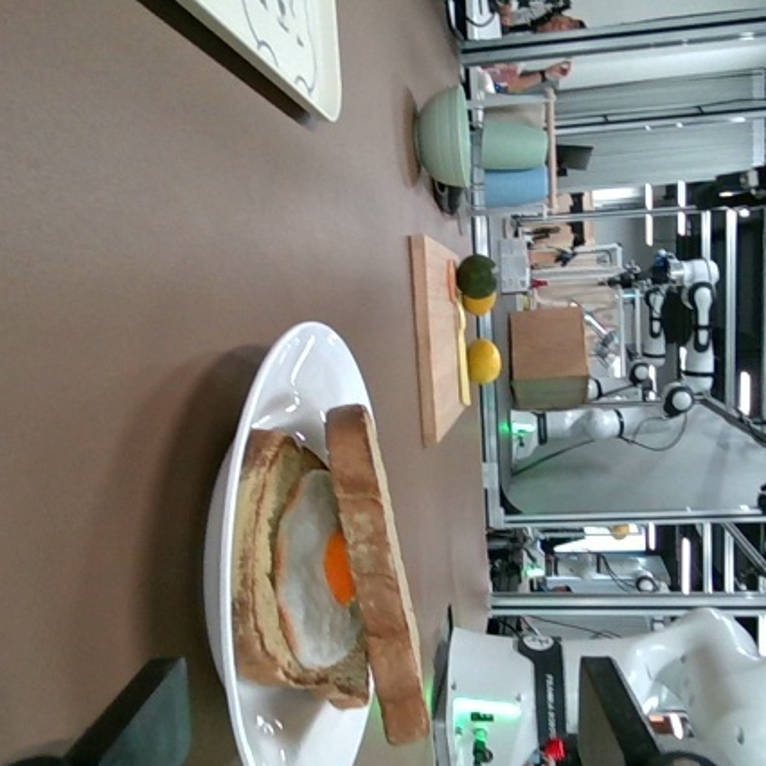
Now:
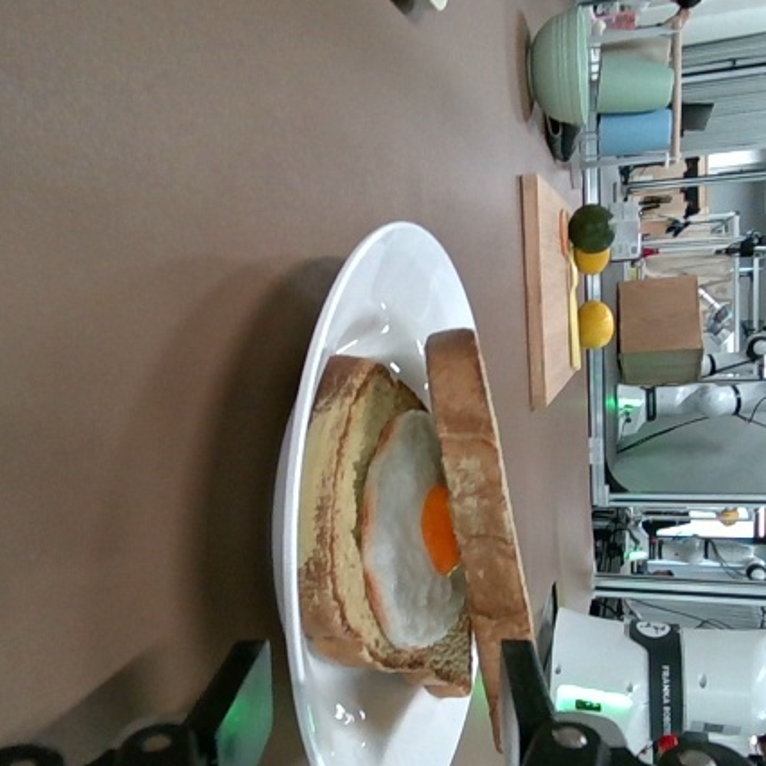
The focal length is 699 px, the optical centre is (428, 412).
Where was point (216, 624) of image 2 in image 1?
[161, 656]
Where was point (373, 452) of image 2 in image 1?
[283, 508]
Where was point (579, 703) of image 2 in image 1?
[474, 715]
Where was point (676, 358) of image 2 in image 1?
[565, 384]
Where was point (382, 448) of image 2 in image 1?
[290, 505]
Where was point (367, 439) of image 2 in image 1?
[278, 499]
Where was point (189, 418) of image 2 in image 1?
[139, 494]
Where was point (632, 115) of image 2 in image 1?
[512, 172]
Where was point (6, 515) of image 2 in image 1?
[18, 582]
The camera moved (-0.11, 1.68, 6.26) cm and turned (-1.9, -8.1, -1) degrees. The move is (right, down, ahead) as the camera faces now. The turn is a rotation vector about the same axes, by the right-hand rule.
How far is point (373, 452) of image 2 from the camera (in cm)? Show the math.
Match in image 1: (283, 508)
Lens distortion: small
With the camera's turn undone = (283, 508) rotated by (1.9, 8.1, 1) degrees = (383, 481)
Parallax in y = 481 − 452 = 29 px
Pixels from centre = 481 − 412 = 69 px
Depth = (focal length × move down − pixels from centre × move ahead) / parallax = (699 × 1.68 − 69 × 6.26) / 29 = (1174.32 − 431.94) / 29 = 742.38 / 29 = 25.6 cm
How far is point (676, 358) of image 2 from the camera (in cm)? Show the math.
Match in image 1: (565, 384)
Lens distortion: small
With the camera's turn undone = (565, 384) rotated by (1.9, 8.1, 1) degrees = (672, 363)
Parallax in y = 363 − 358 = 5 px, too small to triangulate
Depth ≈ 287.1 cm
